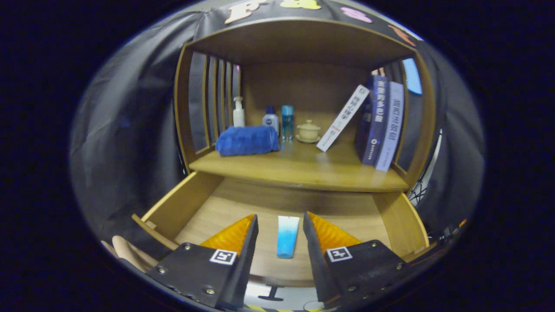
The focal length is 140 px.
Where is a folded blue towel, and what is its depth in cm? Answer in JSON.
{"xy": [247, 141], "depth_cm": 34.8}
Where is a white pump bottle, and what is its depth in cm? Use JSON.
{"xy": [238, 112], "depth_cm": 46.9}
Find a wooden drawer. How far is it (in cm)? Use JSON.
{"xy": [182, 204], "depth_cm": 25.2}
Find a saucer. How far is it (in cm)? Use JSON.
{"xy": [308, 141], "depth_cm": 46.2}
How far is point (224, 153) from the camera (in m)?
0.349
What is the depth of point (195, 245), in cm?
6.6
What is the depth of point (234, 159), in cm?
34.3
